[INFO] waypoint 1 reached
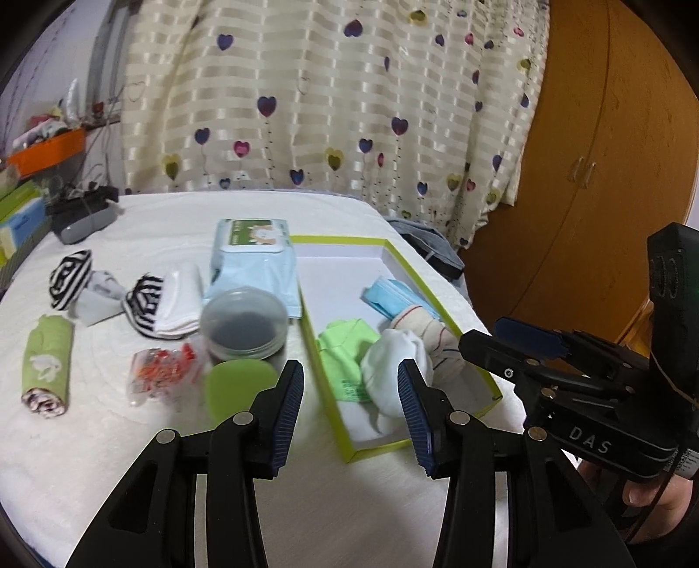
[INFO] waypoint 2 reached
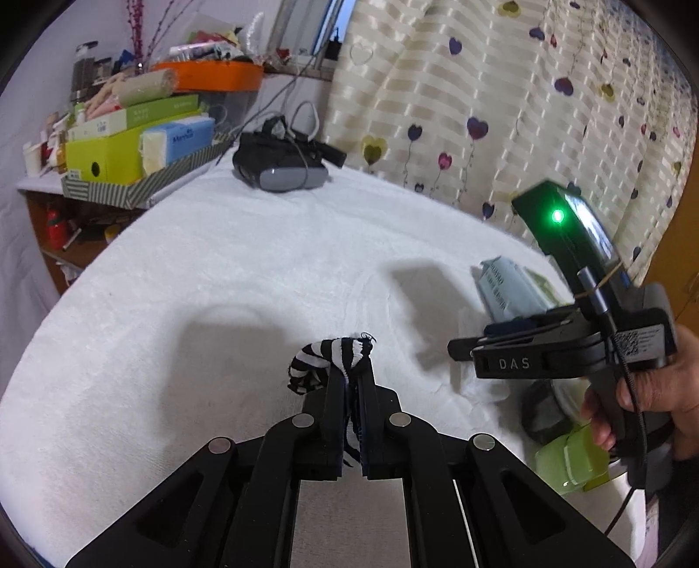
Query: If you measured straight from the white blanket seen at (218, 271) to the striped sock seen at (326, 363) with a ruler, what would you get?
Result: 15.3 centimetres.
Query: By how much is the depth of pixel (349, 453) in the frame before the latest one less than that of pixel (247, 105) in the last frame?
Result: 40.5 centimetres.
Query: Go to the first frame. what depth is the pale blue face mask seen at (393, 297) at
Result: 29.5 centimetres.
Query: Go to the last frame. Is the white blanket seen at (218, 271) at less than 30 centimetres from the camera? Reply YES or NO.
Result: YES.
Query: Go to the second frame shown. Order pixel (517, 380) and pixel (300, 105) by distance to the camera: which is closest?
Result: Pixel (517, 380).
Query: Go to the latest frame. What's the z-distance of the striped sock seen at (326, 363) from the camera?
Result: 12.3 centimetres.
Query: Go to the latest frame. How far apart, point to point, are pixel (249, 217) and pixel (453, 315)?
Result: 25.6 centimetres.
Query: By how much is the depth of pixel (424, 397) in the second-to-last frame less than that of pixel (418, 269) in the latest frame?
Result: 22.3 centimetres.
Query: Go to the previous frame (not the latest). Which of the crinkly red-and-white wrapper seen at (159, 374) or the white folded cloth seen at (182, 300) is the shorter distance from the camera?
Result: The crinkly red-and-white wrapper.
